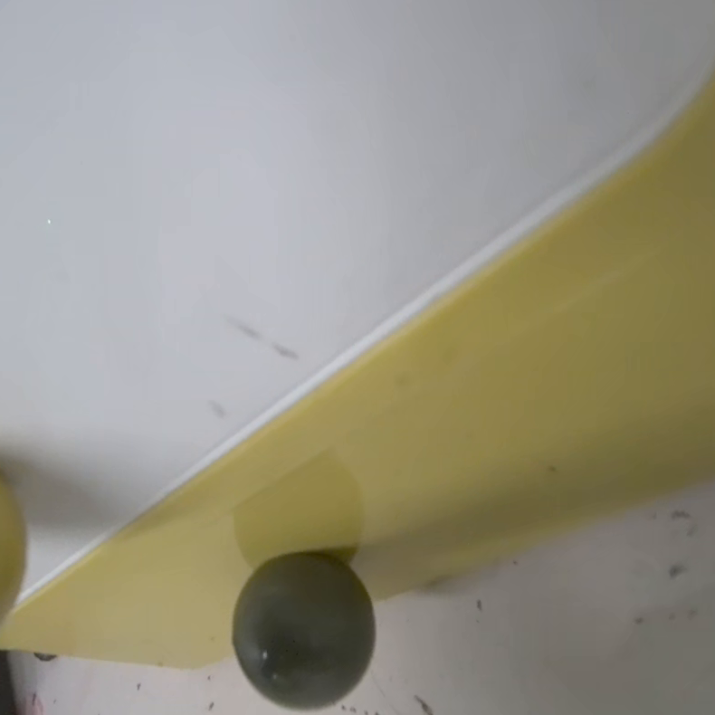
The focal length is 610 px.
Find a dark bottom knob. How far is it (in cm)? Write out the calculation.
Location: (303, 633)
Opposite edges: (233, 631), (375, 631)
Apparent size = 375 - 233 = 142 px
Physical size: about 2.7 cm
Distance from the camera = focal length * physical size / apparent size = 610 * 2.7 / 142 = 11.6 cm
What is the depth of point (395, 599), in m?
0.15
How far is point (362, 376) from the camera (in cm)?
7.1
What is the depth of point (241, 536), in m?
0.11
